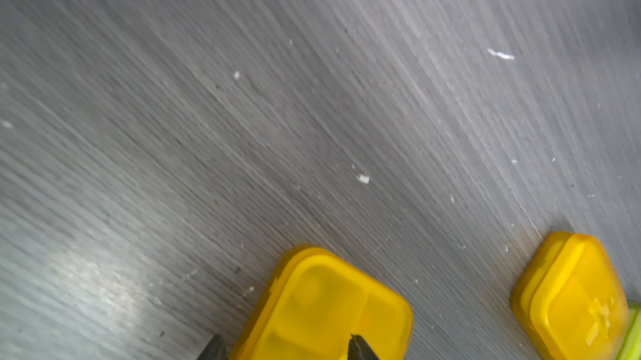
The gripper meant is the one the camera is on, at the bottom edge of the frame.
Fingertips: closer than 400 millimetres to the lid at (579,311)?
yes
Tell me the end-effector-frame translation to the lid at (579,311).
176 millimetres to the right, 35 millimetres down, 48 millimetres forward
